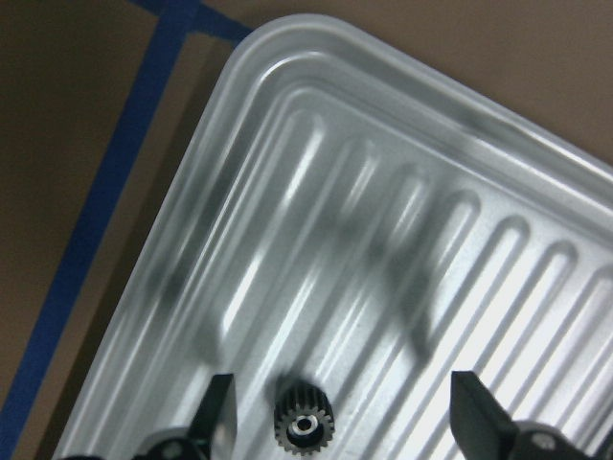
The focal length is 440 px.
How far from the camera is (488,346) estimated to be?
160 mm

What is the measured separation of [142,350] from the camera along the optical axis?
0.519 ft

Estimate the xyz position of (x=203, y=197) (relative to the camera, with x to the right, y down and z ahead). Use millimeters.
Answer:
(-36, -10, 149)

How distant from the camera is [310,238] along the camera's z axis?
0.152 m

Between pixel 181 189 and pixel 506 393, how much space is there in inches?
5.44

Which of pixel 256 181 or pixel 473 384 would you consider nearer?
pixel 473 384

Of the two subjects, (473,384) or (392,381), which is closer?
(473,384)

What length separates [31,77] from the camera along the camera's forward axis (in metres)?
0.142

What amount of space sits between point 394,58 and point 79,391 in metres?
0.160

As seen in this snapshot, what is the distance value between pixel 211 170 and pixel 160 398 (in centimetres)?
8.6

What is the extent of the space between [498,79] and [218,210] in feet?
0.336

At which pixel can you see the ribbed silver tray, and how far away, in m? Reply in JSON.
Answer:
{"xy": [288, 57], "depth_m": 0.140}

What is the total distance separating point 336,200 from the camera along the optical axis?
15.0 centimetres

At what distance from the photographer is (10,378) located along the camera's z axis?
16.1 centimetres

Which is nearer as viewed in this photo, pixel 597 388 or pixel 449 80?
pixel 449 80

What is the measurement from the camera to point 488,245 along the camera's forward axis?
0.154 meters

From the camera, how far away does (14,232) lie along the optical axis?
0.496 feet

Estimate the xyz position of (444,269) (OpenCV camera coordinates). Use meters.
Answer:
(0.046, 0.015, 0.155)
